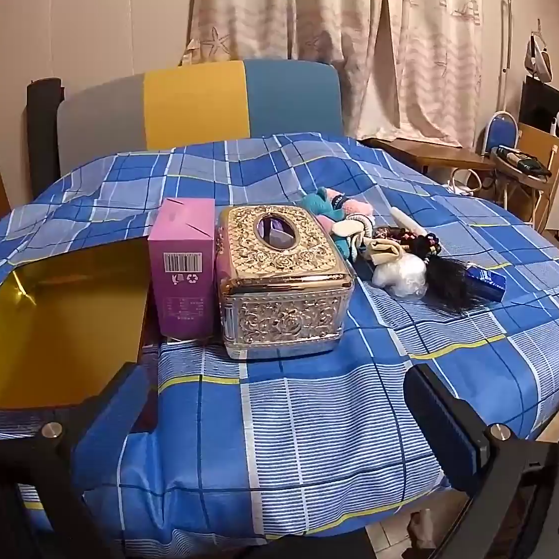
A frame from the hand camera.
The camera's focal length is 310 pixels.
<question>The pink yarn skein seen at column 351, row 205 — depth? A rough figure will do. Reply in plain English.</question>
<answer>The pink yarn skein seen at column 351, row 205 lies at roughly 0.56 m from the camera.</answer>
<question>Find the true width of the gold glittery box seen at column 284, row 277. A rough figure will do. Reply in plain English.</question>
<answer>The width of the gold glittery box seen at column 284, row 277 is 0.12 m.</answer>
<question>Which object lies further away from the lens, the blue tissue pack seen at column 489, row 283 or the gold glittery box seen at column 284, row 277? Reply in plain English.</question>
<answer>Of the pair the blue tissue pack seen at column 489, row 283 and the gold glittery box seen at column 284, row 277, the one farther out is the blue tissue pack.</answer>
